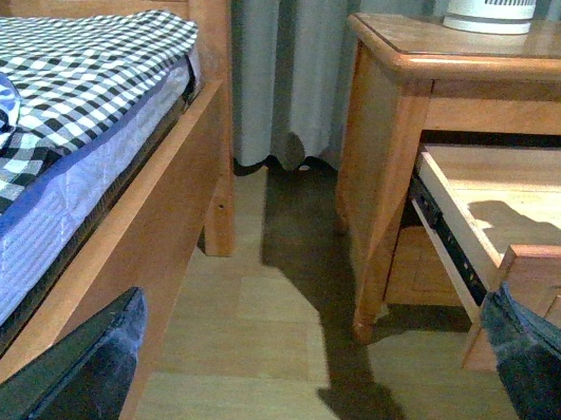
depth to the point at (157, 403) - 60.4cm.
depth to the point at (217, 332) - 71.9cm.
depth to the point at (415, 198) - 53.3cm.
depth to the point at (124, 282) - 32.5cm.
